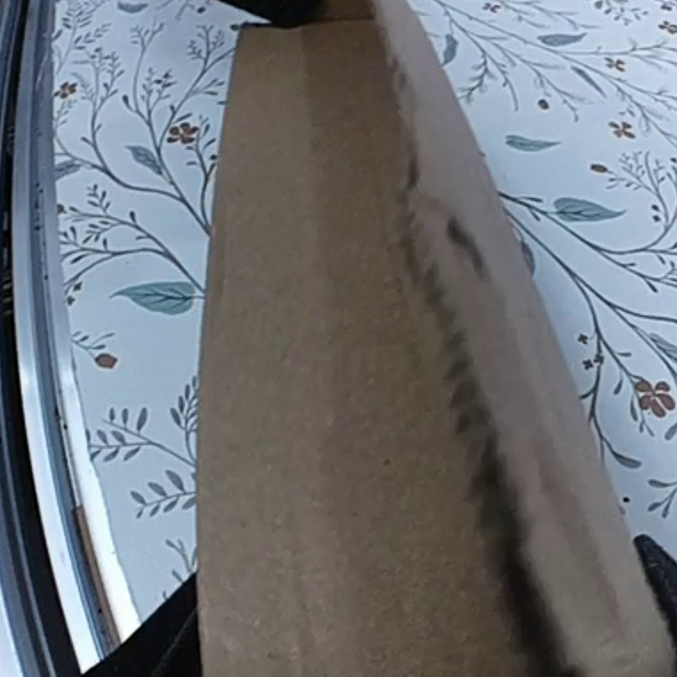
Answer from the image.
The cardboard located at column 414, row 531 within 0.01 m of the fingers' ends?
No.
